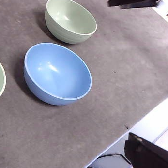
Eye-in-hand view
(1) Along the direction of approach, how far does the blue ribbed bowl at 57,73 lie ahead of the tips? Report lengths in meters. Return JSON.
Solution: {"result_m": 0.348}
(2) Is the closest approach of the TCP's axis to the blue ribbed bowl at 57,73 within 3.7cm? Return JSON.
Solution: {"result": false}
